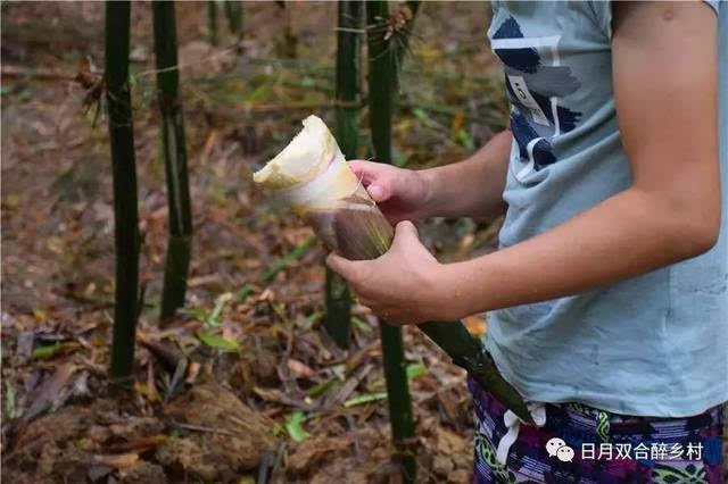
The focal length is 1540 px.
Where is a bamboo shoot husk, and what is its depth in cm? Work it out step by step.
Pixel: (362, 234)
Endpoints: (287, 148), (526, 420)
Apparent span = √((526 − 287)² + (420 − 148)²) = 362 px
True span ≈ 33.7 cm
Depth = focal length × true span ÷ apparent span = 1540 × 33.7 ÷ 362 = 143.4 cm
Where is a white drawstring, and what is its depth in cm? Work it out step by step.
Pixel: (516, 427)
Endpoints: (496, 458), (540, 402)
Apparent span = √((540 − 496)² + (458 − 402)²) = 71 px
True span ≈ 7.1 cm
Depth = focal length × true span ÷ apparent span = 1540 × 7.1 ÷ 71 = 154.0 cm
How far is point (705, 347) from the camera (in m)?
1.418
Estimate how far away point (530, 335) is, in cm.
147.9
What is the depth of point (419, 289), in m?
1.348
